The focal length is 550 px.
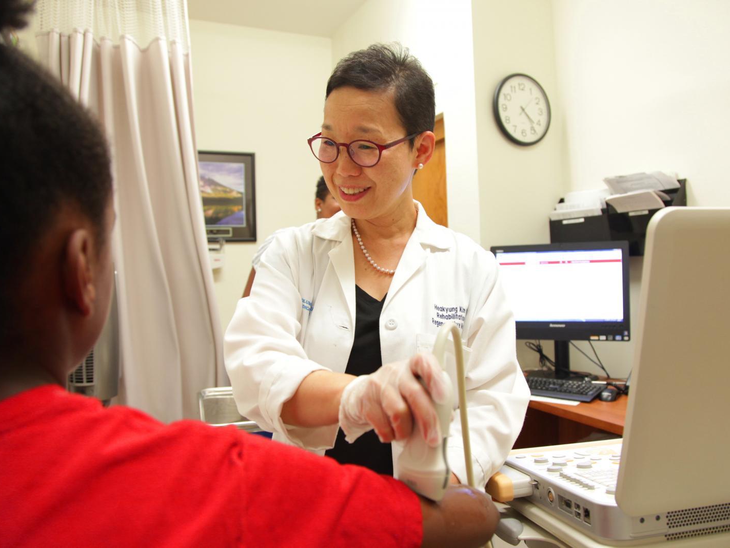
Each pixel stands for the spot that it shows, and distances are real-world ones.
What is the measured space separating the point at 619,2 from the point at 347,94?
1.97 meters

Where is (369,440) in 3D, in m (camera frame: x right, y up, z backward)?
(0.01, -0.33, -1.10)

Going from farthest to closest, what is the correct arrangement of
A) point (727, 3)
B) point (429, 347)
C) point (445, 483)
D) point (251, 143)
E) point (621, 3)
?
point (251, 143)
point (621, 3)
point (727, 3)
point (429, 347)
point (445, 483)

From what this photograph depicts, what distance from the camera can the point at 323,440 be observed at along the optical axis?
97 centimetres

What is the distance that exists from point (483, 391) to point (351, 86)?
64cm

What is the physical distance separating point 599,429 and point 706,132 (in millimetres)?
1203

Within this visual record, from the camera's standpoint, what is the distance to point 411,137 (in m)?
1.13

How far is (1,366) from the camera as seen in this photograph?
19.7 inches

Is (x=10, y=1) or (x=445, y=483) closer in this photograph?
(x=10, y=1)

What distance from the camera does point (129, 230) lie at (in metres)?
2.28

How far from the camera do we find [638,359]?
27.1 inches

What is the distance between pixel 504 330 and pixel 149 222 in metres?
1.69

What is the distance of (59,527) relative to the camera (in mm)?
458

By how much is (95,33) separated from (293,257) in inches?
68.1

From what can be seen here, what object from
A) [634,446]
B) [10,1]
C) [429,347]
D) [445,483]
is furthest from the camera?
[429,347]

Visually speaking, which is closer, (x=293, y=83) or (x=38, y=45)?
(x=38, y=45)

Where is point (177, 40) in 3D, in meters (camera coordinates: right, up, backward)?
(-0.79, 0.99, -2.33)

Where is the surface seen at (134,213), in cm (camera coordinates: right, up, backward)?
(-95, 25, -228)

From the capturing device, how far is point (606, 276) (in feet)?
7.20

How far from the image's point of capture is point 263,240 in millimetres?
4143

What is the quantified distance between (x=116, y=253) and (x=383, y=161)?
1.51m

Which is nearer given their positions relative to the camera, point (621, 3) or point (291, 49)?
point (621, 3)

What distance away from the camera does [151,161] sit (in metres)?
2.32
